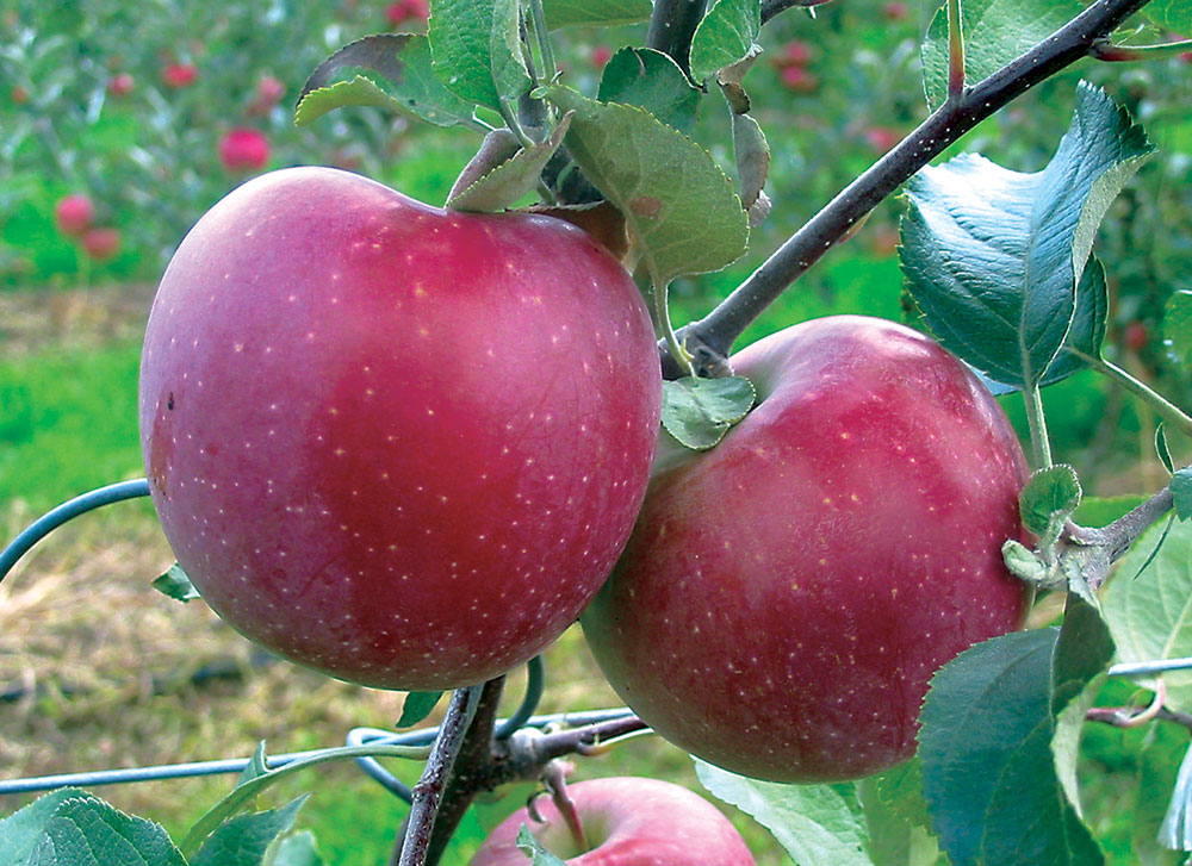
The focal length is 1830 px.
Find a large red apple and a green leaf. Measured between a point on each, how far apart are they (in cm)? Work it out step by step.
Large red apple: at (395, 425), depth ≈ 26.2 cm
Green leaf: at (1017, 242), depth ≈ 31.9 cm
Gap in the image plane ≈ 10.7 cm
Depth gap = 31.9 - 26.2 = 5.7 cm
Straight-line distance = √(gap in the image plane² + depth gap²) = √(10.7² + 5.7²) = 12.1 cm
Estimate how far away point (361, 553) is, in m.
0.267
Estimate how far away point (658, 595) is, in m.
0.302
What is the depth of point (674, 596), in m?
0.300
